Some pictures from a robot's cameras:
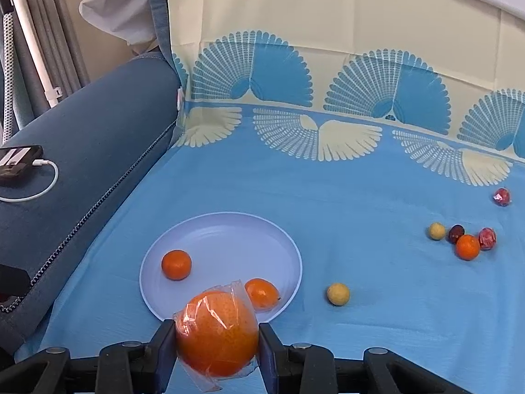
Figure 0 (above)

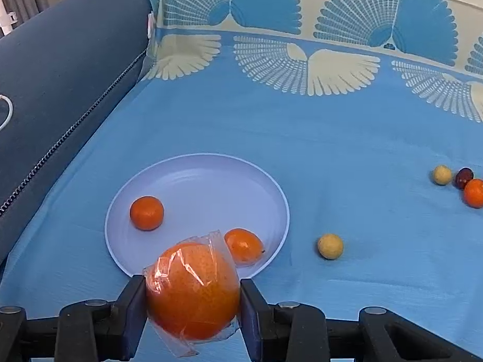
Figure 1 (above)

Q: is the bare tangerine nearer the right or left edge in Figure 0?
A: left
